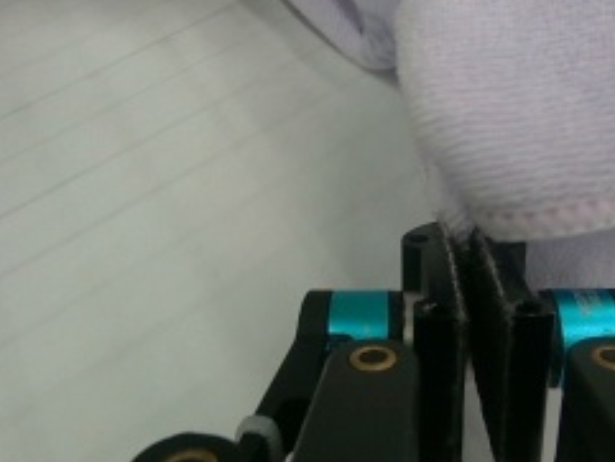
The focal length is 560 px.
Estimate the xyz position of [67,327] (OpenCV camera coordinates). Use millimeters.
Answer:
(-68, 28, 172)

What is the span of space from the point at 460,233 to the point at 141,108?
151mm

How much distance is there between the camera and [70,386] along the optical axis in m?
0.162

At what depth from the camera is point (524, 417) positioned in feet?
0.257

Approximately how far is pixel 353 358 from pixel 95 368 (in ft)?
0.379

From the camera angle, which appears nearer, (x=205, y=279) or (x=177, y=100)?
(x=205, y=279)

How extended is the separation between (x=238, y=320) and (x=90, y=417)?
4.5 cm

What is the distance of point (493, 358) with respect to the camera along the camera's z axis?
0.081 metres

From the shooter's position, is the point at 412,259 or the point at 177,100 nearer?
the point at 412,259

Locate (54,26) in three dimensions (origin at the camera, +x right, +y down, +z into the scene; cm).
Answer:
(-10.4, -8.5, 25.5)

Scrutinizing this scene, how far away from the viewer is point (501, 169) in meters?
0.087

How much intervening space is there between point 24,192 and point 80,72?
0.188 ft

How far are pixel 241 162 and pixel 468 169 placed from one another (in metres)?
0.116

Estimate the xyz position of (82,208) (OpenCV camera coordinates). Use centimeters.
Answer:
(-7.2, -0.7, 19.6)

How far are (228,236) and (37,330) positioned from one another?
0.197 feet

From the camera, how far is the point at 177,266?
17.6 cm

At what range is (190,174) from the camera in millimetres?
195

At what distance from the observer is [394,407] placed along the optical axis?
59 millimetres

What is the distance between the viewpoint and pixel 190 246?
179 millimetres

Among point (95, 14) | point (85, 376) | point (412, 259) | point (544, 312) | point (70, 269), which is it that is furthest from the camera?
point (95, 14)

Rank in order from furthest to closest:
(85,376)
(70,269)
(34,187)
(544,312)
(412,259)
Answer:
(34,187) > (70,269) > (85,376) > (412,259) > (544,312)

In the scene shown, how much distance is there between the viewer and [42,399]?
0.532ft

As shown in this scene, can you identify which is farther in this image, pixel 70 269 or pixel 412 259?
pixel 70 269
